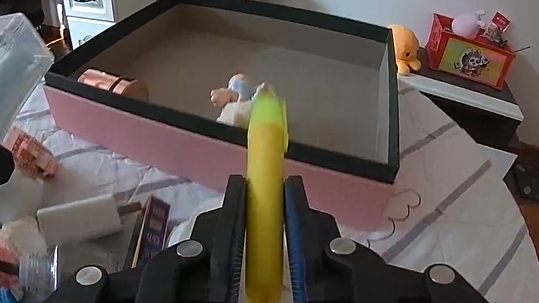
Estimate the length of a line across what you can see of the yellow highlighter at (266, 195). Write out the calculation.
Actual size ≈ 1.1 cm
Edge pixels: (247, 195), (282, 196)
Apparent size = √((282 − 247)² + (196 − 195)²) = 35 px
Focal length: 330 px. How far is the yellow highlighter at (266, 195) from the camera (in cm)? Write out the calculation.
Distance = focal length × actual size ÷ apparent size = 330 × 1.1 ÷ 35 = 10.4 cm
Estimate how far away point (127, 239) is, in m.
0.17
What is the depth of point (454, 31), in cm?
104.8
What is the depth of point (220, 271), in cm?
6.7
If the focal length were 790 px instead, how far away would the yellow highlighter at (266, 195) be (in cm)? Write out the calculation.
Distance = focal length × actual size ÷ apparent size = 790 × 1.1 ÷ 35 = 24.8 cm
